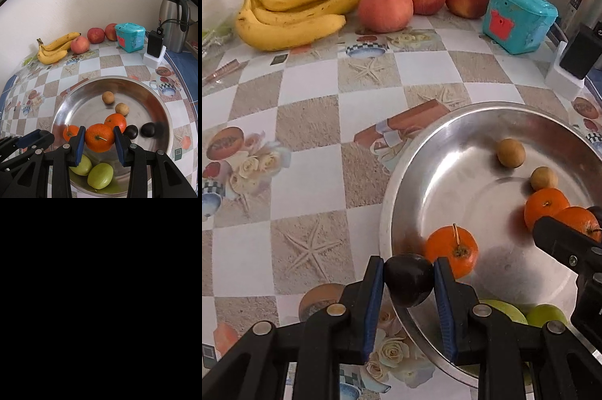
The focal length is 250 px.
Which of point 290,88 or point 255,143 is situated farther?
point 290,88

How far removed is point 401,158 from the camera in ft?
0.560

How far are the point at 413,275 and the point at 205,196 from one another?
0.714ft

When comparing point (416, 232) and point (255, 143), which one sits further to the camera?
point (255, 143)

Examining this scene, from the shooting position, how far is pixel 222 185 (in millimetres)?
192

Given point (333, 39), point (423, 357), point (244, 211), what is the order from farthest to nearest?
point (333, 39)
point (244, 211)
point (423, 357)

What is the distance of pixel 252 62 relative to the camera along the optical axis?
254mm

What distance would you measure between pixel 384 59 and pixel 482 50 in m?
0.132

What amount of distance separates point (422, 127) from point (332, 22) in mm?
196

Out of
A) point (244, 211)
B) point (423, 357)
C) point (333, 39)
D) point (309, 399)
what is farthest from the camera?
point (333, 39)

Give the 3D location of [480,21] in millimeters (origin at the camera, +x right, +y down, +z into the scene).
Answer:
(125, -287, 307)

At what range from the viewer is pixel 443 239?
155 millimetres

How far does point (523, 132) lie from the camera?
0.206 metres

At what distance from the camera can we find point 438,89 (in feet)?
0.777

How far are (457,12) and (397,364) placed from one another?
44.6 cm

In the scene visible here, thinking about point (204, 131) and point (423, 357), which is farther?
point (204, 131)

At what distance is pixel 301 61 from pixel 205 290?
0.270 metres

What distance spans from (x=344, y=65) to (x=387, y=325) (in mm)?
261

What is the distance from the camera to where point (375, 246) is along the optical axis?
0.181 meters

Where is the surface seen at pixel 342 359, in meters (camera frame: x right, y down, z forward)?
(-0.018, 0.049, 0.064)

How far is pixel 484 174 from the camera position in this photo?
0.667 feet

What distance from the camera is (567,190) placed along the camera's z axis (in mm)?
201

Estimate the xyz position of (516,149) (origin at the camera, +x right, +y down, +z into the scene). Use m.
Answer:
(0.097, -0.043, 0.191)
